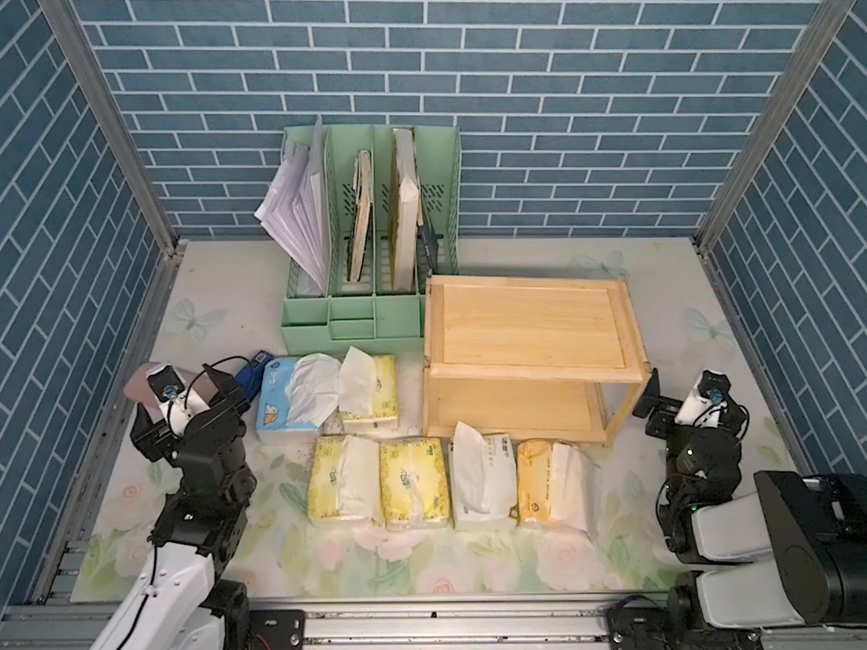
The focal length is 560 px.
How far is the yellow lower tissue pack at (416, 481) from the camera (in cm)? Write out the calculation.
Endpoints: (382, 481), (450, 481)
Real size ≈ 10.3 cm
Apparent size = 450 - 382 = 68 px
Depth = focal length × real size / apparent size = 560 × 10.3 / 68 = 84.8 cm
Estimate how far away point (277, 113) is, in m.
1.033
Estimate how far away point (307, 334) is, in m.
1.012
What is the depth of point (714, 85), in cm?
100.2
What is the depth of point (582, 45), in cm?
93.9
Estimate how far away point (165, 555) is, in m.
0.569
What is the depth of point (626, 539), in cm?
84.1
